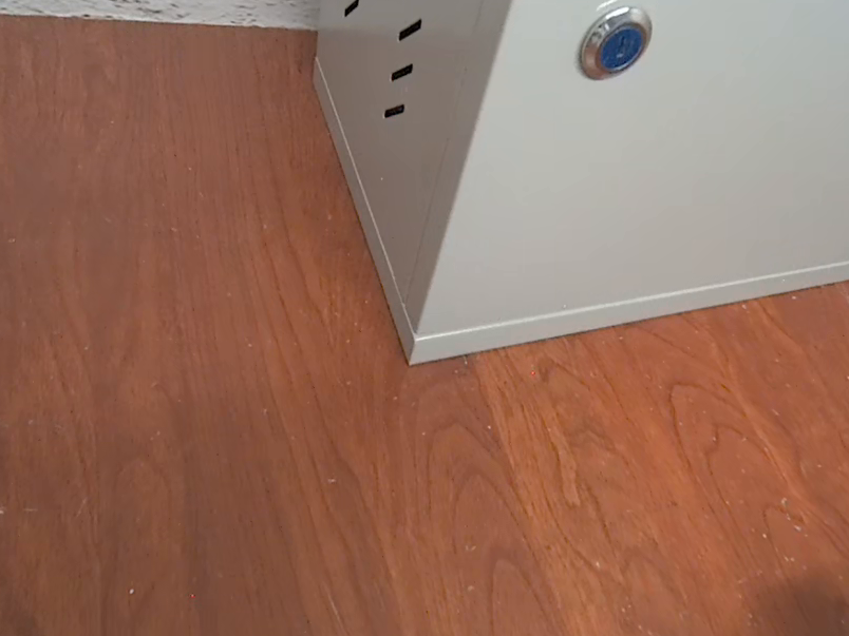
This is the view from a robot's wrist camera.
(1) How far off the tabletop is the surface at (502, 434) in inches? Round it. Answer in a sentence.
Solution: Relative to the tabletop, the height of the surface at (502, 434) is 0 inches.
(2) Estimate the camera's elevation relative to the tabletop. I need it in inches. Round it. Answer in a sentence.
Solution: The camera is 12 inches above the tabletop.
